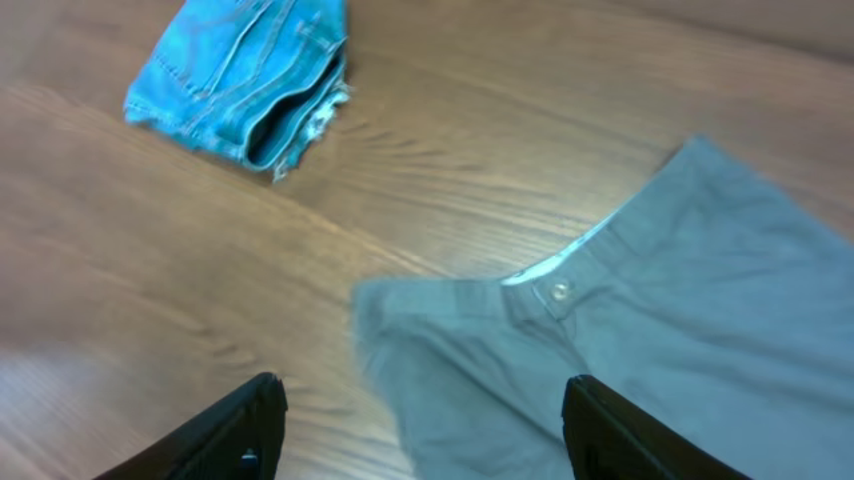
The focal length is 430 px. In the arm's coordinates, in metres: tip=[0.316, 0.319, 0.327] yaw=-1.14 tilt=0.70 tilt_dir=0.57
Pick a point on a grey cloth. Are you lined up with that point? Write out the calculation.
Grey cloth: at (641, 348)
Where the gripper would land if lowered straight down: (464, 365)
Gap right in the image ≈ 0.165 m
Gap up in the image ≈ 0.016 m
Image right, in the arm's axes = (cos(yaw), sin(yaw)) = (cos(-1.14), sin(-1.14)) = (0.418, -0.909)
Image up, in the arm's axes = (-sin(yaw), cos(yaw)) = (0.909, 0.418)
Move = gap right * image right + gap up * image up = 0.165 * (0.418, -0.909) + 0.016 * (0.909, 0.418) = (0.084, -0.143) m
Goal = tip + move = (0.316, 0.319) + (0.084, -0.143) = (0.400, 0.176) m
Distance to move = sqrt(0.084^2 + (-0.143)^2) = 0.166 m
Lined up (within 0.02 m)? 0.166 >= 0.02, so no
